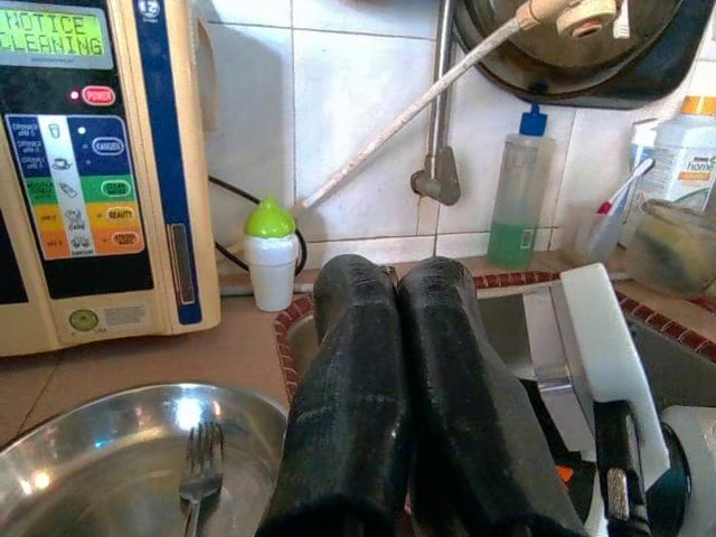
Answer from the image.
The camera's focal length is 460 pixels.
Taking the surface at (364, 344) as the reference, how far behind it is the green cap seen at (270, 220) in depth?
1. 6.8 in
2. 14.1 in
2
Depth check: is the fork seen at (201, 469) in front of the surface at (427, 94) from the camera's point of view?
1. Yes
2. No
1
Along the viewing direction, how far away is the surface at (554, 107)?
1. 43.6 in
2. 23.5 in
2
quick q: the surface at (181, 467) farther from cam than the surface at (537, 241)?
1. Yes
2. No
2
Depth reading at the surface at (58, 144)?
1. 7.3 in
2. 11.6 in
2
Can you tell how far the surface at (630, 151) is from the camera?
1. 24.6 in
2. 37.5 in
1
